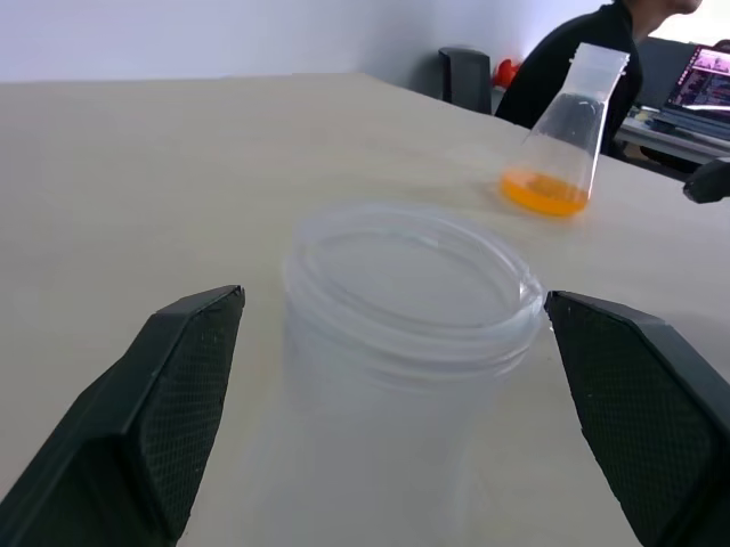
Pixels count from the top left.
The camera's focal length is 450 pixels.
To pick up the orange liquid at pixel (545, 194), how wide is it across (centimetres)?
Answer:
3.6 cm
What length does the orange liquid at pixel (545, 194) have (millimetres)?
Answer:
87 mm
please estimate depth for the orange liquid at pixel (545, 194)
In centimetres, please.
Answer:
43.7 cm
